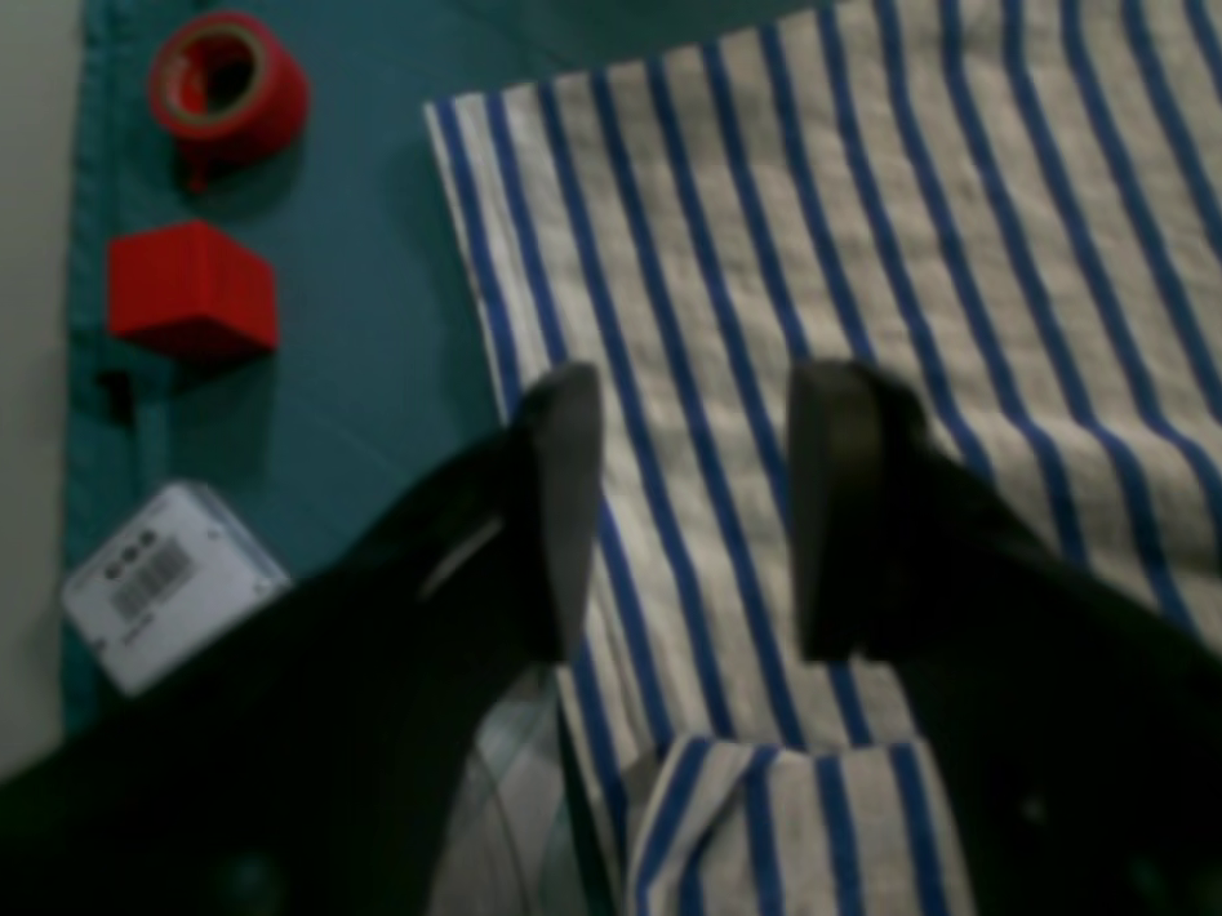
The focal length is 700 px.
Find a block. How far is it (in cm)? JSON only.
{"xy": [190, 285], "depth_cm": 20.1}
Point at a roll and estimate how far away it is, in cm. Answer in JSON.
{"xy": [226, 85], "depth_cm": 24.8}
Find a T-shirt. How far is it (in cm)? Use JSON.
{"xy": [1039, 258], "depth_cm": 20.4}
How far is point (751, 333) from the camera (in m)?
0.209
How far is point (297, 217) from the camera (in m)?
0.237
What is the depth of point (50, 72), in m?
0.263
